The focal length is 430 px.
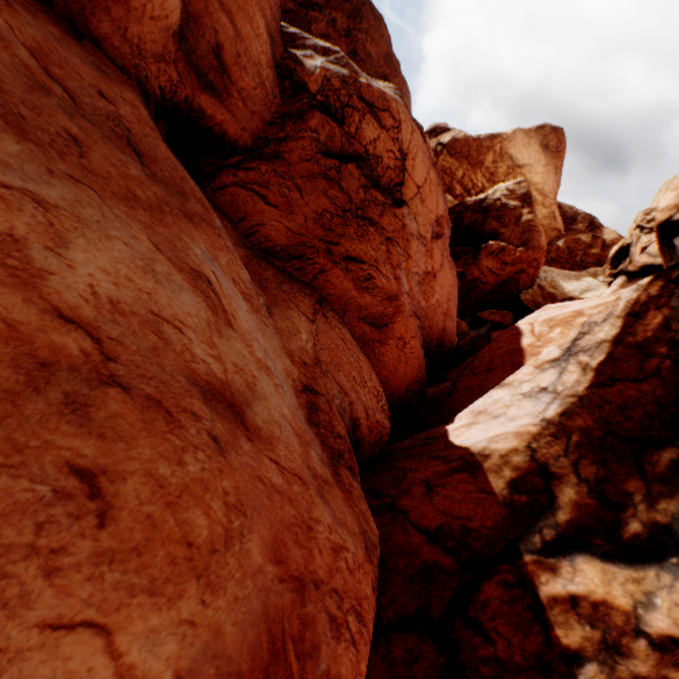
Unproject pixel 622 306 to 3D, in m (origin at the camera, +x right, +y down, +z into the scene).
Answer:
(7.30, -0.85, 10.57)

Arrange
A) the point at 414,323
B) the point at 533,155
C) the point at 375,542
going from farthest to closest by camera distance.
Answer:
the point at 533,155 > the point at 414,323 > the point at 375,542

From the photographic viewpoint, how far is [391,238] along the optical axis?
56.9ft

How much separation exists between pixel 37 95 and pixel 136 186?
1.81m

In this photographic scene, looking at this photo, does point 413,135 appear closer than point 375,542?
No

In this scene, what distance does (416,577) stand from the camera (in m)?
8.44

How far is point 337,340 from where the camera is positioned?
11718mm

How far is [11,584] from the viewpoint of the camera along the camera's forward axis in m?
3.29

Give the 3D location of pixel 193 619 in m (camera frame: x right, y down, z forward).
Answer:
(-1.26, 2.46, 3.91)

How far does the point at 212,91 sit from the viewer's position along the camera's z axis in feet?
48.1

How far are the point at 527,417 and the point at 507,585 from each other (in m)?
3.88

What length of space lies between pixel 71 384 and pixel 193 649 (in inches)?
104

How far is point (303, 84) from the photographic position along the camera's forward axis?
18.6 metres

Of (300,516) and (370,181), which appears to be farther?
(370,181)

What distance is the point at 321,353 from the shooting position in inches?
402

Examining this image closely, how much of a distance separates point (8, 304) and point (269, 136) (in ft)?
47.2

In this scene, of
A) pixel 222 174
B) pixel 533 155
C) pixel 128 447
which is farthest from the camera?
pixel 533 155

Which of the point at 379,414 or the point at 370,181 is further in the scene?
the point at 370,181

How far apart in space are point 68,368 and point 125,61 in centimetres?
1116

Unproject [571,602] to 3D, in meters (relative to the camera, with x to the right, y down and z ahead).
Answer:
(4.47, 5.05, 7.95)

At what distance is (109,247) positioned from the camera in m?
5.69

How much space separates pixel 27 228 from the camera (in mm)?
4955

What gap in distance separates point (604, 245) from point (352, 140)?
143 ft
